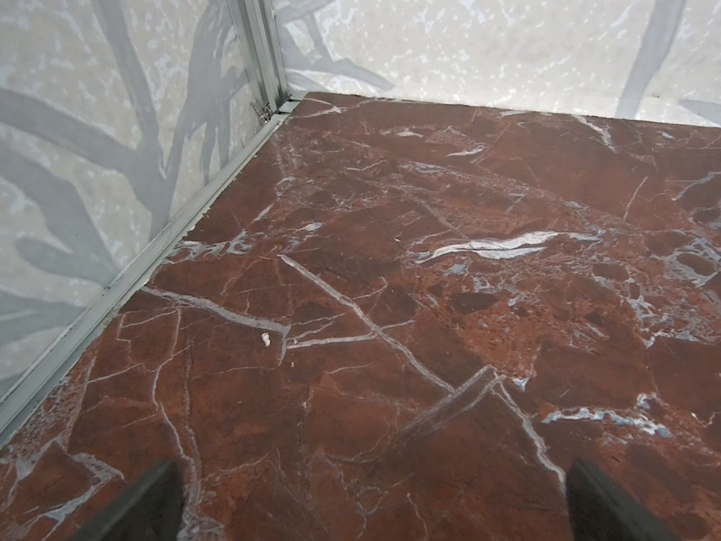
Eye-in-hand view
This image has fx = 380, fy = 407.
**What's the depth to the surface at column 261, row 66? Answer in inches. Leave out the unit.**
17.0

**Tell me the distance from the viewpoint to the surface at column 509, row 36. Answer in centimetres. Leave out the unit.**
36.3

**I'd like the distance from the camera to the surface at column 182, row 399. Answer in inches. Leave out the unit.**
7.8

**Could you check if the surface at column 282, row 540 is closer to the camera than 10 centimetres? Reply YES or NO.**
NO

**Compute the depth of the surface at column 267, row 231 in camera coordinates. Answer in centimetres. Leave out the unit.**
27.9

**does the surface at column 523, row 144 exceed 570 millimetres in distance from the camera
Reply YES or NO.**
NO

